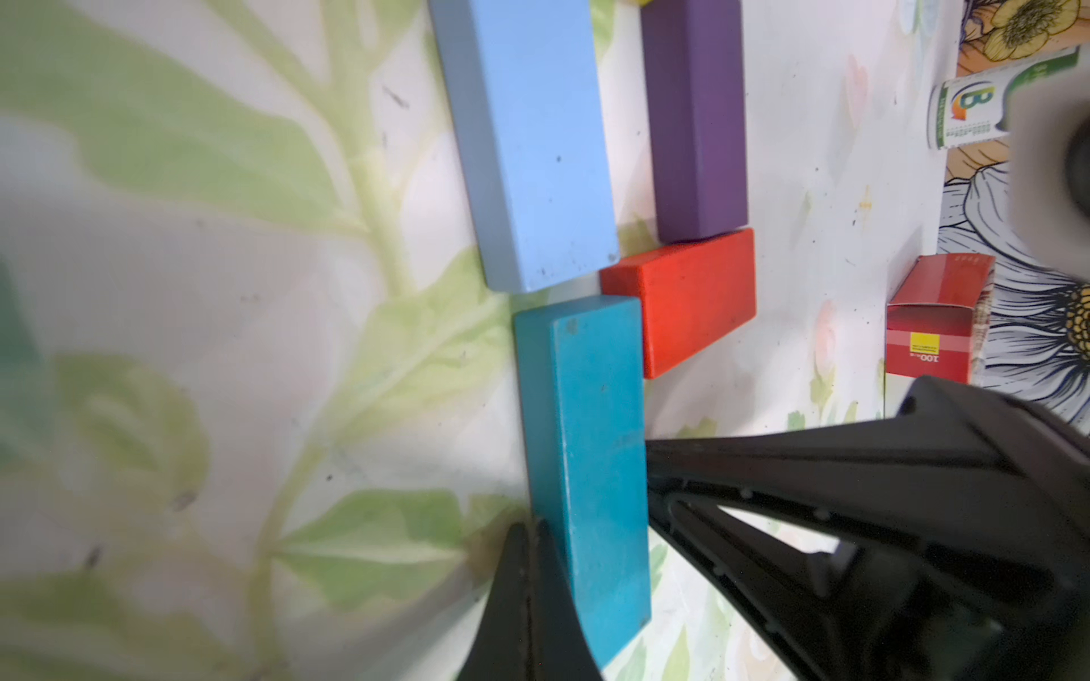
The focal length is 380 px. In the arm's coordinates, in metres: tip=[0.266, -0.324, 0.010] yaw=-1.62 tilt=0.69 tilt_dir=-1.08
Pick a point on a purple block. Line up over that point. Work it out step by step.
Purple block: pixel (694, 67)
Spot straight below the gripper: (522, 535)
Gap right in the picture ≈ 0.047 m
Gap up in the picture ≈ 0.113 m
Picture right, in the arm's axes = (cos(yaw), sin(yaw)) = (cos(-1.62), sin(-1.62)) = (-0.049, -0.999)
Picture up, in the arm's axes = (-sin(yaw), cos(yaw)) = (0.999, -0.049)
Move = gap right · picture right + gap up · picture up = 0.047 · (-0.049, -0.999) + 0.113 · (0.999, -0.049) = (0.111, -0.052) m
New position = tip + move = (0.266, -0.324) + (0.111, -0.052) = (0.377, -0.376) m
Distance to move = √(0.111² + (-0.052)²) = 0.123 m
Lined up already (within 0.02 m)? 0.123 ≥ 0.02, so no
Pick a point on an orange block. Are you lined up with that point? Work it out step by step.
Orange block: pixel (690, 282)
Spot straight below the gripper: (522, 535)
Gap right in the picture ≈ 0.049 m
Gap up in the picture ≈ 0.060 m
Picture right, in the arm's axes = (cos(yaw), sin(yaw)) = (cos(-1.62), sin(-1.62)) = (-0.049, -0.999)
Picture up, in the arm's axes = (-sin(yaw), cos(yaw)) = (0.999, -0.049)
Move = gap right · picture right + gap up · picture up = 0.049 · (-0.049, -0.999) + 0.060 · (0.999, -0.049) = (0.058, -0.052) m
New position = tip + move = (0.266, -0.324) + (0.058, -0.052) = (0.324, -0.376) m
Distance to move = √(0.058² + (-0.052)²) = 0.078 m
Lined up (within 0.02 m)? 0.078 ≥ 0.02, so no
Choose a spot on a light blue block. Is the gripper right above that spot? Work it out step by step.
Light blue block: pixel (516, 48)
Spot straight below the gripper: (522, 535)
Gap right in the picture ≈ -0.009 m
Gap up in the picture ≈ 0.101 m
Picture right, in the arm's axes = (cos(yaw), sin(yaw)) = (cos(-1.62), sin(-1.62)) = (-0.049, -0.999)
Picture up, in the arm's axes = (-sin(yaw), cos(yaw)) = (0.999, -0.049)
Move = gap right · picture right + gap up · picture up = -0.009 · (-0.049, -0.999) + 0.101 · (0.999, -0.049) = (0.101, 0.004) m
New position = tip + move = (0.266, -0.324) + (0.101, 0.004) = (0.367, -0.320) m
Distance to move = √(0.101² + 0.004²) = 0.101 m
Lined up (within 0.02 m)? 0.101 ≥ 0.02, so no
